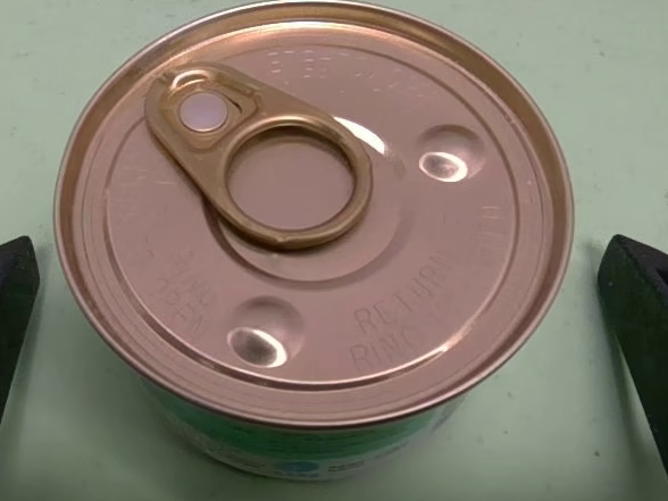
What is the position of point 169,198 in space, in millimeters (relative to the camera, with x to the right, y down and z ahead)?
(-22, -7, 96)

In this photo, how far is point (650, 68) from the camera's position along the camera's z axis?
15.8 centimetres

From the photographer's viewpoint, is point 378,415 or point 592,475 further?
point 592,475

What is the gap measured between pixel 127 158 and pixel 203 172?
0.45 inches

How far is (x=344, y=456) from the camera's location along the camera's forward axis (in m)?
0.10

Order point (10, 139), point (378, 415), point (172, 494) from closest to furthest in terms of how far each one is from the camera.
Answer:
1. point (378, 415)
2. point (172, 494)
3. point (10, 139)

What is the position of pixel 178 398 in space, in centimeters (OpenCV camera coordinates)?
(-1.8, 1.7, 8.4)

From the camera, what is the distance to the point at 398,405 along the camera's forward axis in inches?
3.30

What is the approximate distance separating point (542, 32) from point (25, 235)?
11.3 centimetres

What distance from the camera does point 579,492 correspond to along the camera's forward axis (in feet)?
0.38

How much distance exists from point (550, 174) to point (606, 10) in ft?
0.27

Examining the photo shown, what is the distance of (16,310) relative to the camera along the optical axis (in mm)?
107

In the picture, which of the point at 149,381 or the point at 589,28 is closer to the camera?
the point at 149,381

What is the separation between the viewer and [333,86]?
0.350 ft

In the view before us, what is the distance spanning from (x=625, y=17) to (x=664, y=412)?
97mm

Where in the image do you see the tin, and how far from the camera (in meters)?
(312, 208), 0.097 meters

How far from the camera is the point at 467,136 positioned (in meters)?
0.10

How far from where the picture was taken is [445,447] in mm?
117
